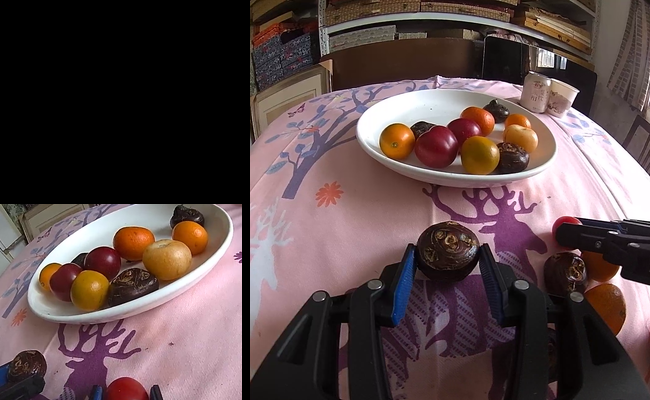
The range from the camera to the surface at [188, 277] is 14 cm.
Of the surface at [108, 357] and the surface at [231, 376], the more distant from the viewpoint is the surface at [108, 357].
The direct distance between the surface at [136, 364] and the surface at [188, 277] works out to 7 cm.
